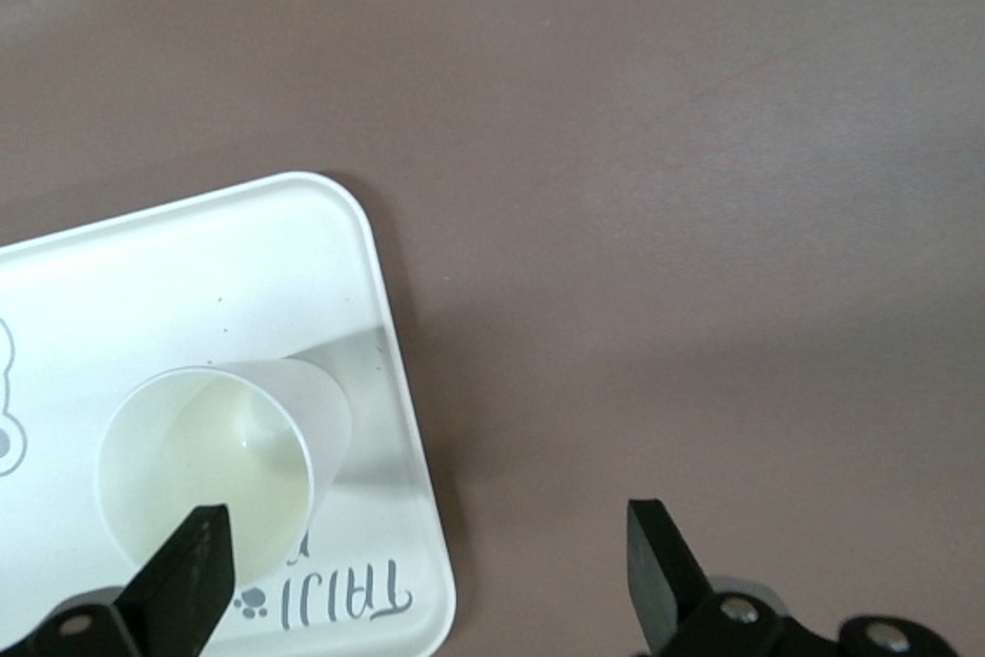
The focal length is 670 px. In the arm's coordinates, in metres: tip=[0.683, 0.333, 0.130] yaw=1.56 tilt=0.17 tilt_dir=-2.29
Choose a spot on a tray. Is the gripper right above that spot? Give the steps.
Tray: at (37, 331)
Going straight down, the gripper lands at: (485, 402)
Gap right in the picture ≈ -0.211 m
Gap up in the picture ≈ 0.033 m
Picture right, in the arm's axes = (cos(yaw), sin(yaw)) = (cos(1.56), sin(1.56)) = (0.011, 1.000)
Picture up, in the arm's axes = (-sin(yaw), cos(yaw)) = (-1.000, 0.011)
Move = gap right × picture right + gap up × picture up = -0.211 × (0.011, 1.000) + 0.033 × (-1.000, 0.011) = (-0.035, -0.211) m
New position = tip + move = (0.683, 0.333) + (-0.035, -0.211) = (0.648, 0.122) m
Length of the move = √((-0.035)² + (-0.211)²) = 0.214 m
Lined up (within 0.02 m)? 0.214 ≥ 0.02, so no
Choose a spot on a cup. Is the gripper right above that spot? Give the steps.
Cup: at (245, 435)
Going straight down, the gripper lands at: (485, 402)
Gap right in the picture ≈ -0.109 m
Gap up in the picture ≈ -0.015 m
Picture right, in the arm's axes = (cos(yaw), sin(yaw)) = (cos(1.56), sin(1.56)) = (0.011, 1.000)
Picture up, in the arm's axes = (-sin(yaw), cos(yaw)) = (-1.000, 0.011)
Move = gap right × picture right + gap up × picture up = -0.109 × (0.011, 1.000) + (-0.015) × (-1.000, 0.011) = (0.014, -0.109) m
New position = tip + move = (0.683, 0.333) + (0.014, -0.109) = (0.697, 0.224) m
Length of the move = √(0.014² + (-0.109)²) = 0.110 m
Lined up (within 0.02 m)? 0.110 ≥ 0.02, so no
